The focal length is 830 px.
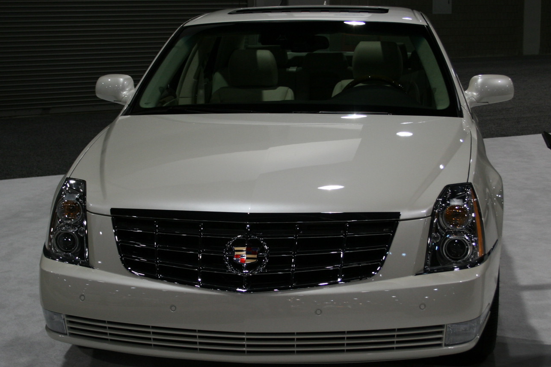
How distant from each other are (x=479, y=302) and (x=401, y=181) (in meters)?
0.46

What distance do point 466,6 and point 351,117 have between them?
65.6ft

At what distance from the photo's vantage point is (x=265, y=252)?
257cm

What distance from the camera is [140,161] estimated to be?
3.00 meters

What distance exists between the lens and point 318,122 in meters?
3.37

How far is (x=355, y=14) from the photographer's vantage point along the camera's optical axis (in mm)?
4028

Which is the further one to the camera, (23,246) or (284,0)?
(284,0)

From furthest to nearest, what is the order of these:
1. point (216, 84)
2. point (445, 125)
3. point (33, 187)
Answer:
point (33, 187), point (216, 84), point (445, 125)

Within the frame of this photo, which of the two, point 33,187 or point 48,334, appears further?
point 33,187

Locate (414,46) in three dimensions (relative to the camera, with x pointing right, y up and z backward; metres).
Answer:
(0.66, 0.65, -3.91)

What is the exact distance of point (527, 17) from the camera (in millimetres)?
23441

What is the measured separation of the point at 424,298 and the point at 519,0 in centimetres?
2230

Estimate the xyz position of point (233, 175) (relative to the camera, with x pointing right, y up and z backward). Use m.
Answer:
(-0.14, 0.03, -2.79)

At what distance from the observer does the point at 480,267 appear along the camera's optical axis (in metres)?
2.65

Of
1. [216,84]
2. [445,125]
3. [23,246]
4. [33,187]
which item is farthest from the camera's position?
[33,187]

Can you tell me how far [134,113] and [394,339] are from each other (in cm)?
171

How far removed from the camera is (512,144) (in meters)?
8.09

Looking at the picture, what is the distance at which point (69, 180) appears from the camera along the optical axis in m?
2.94

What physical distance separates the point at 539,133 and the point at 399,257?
671 cm

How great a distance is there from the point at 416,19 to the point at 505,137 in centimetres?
491

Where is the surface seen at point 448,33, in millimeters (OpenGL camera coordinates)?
(4606, 4006, -21975)

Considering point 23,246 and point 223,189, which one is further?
point 23,246

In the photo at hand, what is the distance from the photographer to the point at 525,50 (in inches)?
927
